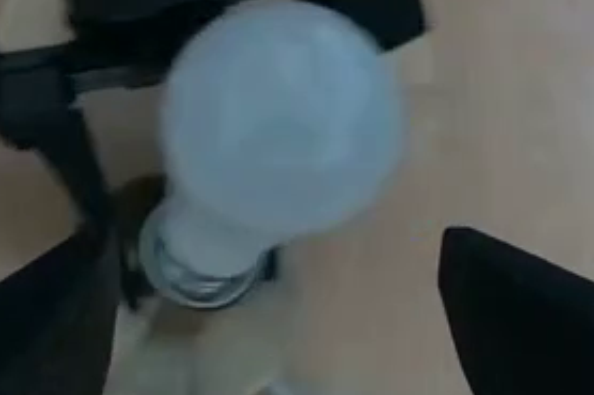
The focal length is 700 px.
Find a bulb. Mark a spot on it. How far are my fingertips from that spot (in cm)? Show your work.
Where the fingertips would meet: pixel (278, 246), depth: about 10.9 cm
Bulb: pixel (283, 114), depth: about 16.2 cm
Ahead = object depth - fingertip depth = 16.2 - 10.9 = 5.3 cm
Right of the fingertips: about 0.6 cm
Down from the fingertips: about -2.2 cm
Straight-line distance = sqrt(ahead^2 + right^2 + down^2) = sqrt(5.3^2 + 0.6^2 + (-2.2)^2) = 5.8 cm
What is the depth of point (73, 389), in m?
0.08
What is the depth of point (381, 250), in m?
0.31
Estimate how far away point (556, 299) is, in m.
0.08
